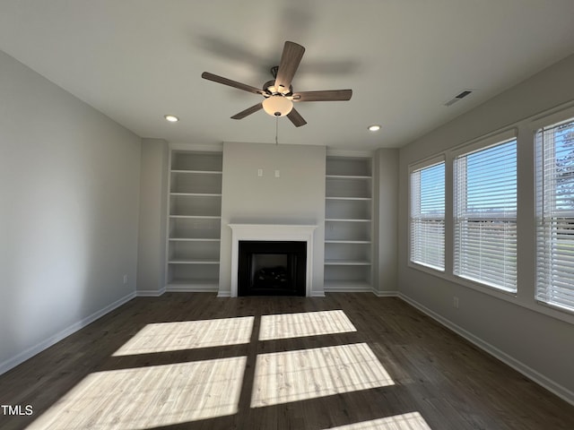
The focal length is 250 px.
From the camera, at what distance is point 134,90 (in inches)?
99.2

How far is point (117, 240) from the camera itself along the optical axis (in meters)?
3.56

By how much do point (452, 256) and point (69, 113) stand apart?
451cm

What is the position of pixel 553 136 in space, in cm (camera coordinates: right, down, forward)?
(210, -62, 200)

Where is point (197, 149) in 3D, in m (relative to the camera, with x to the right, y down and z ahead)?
(-1.55, -1.14, 4.41)

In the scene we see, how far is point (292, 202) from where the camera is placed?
170 inches

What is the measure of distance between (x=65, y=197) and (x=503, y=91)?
4423 millimetres

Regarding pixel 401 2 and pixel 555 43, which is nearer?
pixel 401 2

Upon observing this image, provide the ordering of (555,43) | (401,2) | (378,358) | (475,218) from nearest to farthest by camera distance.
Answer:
(401,2), (555,43), (378,358), (475,218)

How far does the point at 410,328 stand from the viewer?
3.01m

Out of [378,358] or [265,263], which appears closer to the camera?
[378,358]

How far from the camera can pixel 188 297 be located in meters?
4.05

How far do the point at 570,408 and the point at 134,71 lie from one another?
163 inches

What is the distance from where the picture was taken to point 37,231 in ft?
7.54

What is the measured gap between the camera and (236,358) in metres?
2.29

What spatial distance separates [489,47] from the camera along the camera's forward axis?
70.4 inches

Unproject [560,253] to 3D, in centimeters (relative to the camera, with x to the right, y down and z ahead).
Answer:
(207, 29, 192)

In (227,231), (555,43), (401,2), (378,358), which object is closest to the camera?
(401,2)

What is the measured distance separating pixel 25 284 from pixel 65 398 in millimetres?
1073

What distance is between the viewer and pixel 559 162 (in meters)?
1.96

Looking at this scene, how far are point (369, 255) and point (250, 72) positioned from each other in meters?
3.71

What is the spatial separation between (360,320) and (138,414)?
8.15 ft

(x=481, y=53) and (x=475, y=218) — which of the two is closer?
(x=481, y=53)
